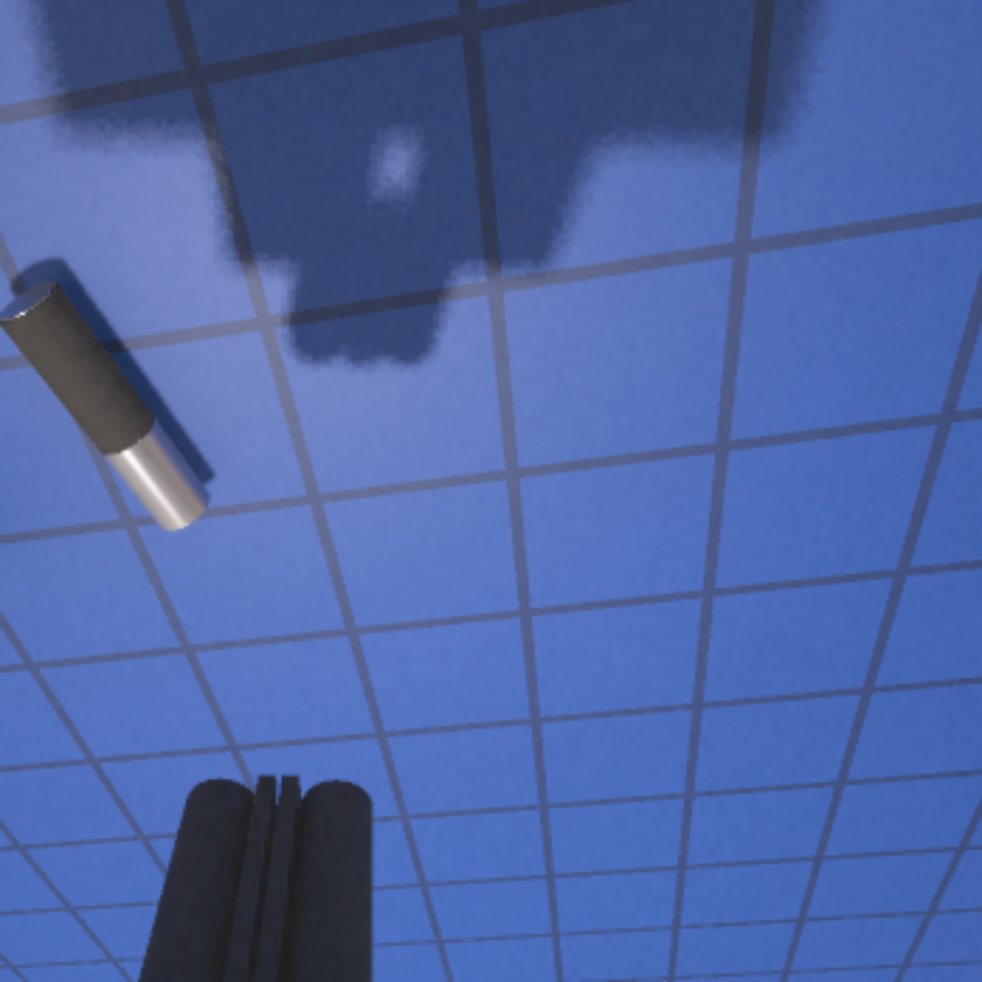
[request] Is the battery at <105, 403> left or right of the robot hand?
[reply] left
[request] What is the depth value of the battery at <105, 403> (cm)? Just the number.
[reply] 14.3
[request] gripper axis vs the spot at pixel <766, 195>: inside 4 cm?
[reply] No.
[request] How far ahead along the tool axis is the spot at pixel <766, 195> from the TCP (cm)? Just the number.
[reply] 5.6
